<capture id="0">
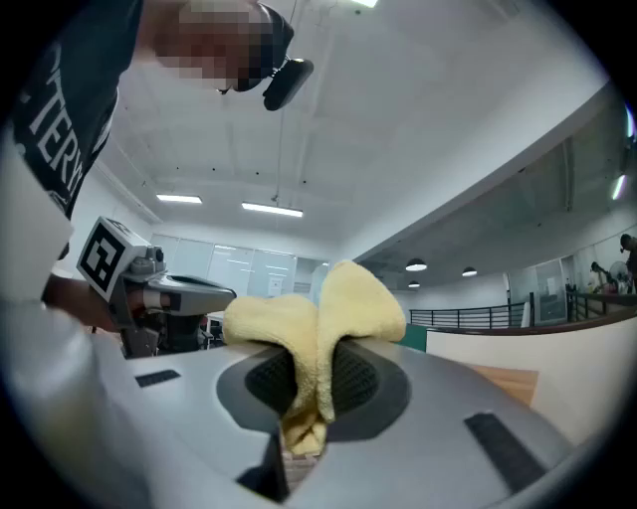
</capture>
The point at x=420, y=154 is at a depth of 151 cm.
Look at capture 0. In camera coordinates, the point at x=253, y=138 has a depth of 220 cm.
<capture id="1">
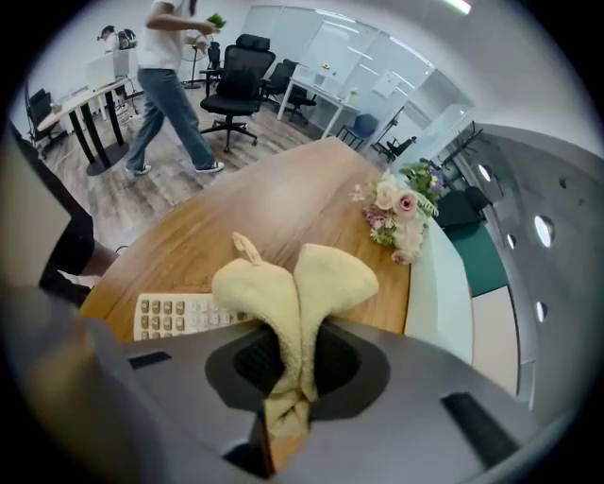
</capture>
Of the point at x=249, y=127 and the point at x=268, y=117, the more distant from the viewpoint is the point at x=268, y=117.
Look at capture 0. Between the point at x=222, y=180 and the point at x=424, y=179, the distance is 388 cm.
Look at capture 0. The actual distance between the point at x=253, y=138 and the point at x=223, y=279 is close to 308 cm.
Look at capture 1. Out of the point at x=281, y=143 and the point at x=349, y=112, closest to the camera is the point at x=281, y=143.
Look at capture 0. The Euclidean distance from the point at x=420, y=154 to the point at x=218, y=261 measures 441 cm.
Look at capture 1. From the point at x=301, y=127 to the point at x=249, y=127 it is 101 cm.
